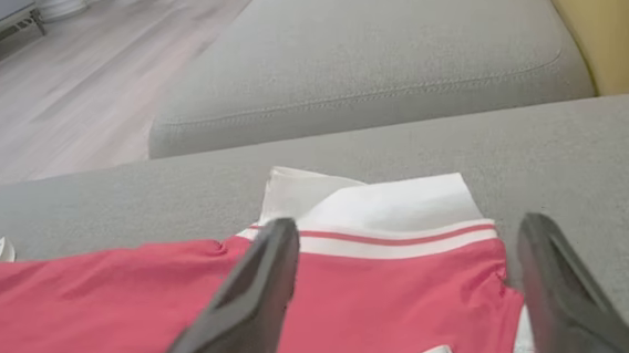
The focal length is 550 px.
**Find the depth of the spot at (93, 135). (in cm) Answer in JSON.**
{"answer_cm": 169.0}

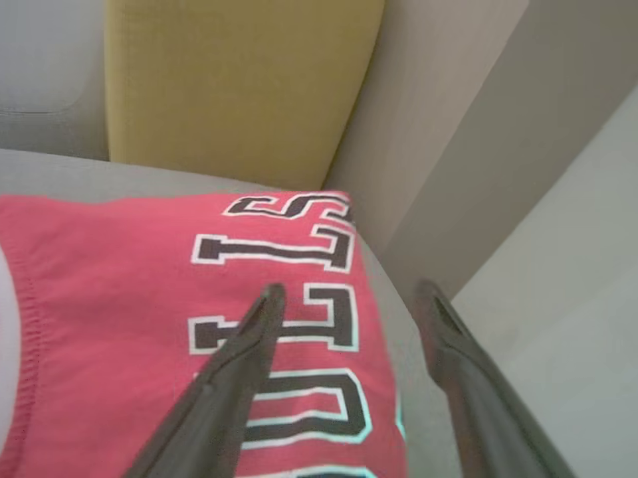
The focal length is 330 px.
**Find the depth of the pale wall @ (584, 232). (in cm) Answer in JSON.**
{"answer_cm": 42.6}

